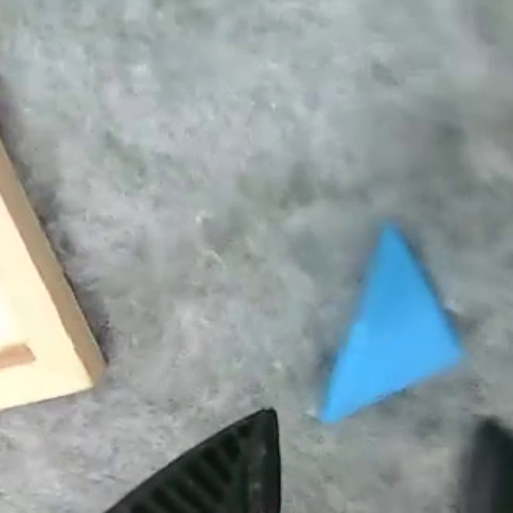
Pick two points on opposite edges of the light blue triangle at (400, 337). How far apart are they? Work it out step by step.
Physical size ~ 2.6 cm
Endpoints: (352, 320), (458, 358)
Apparent size = sqrt((458 - 352)**2 + (358 - 320)**2) = 113 px
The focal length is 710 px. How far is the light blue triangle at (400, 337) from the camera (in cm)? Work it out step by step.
Depth = focal length * physical size / apparent size = 710 * 2.6 / 113 = 16.3 cm
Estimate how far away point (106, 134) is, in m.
0.146
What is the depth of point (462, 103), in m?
0.141
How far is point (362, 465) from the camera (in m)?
0.181
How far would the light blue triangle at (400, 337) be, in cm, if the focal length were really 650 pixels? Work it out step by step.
Depth = focal length * physical size / apparent size = 650 * 2.6 / 113 = 15.0 cm
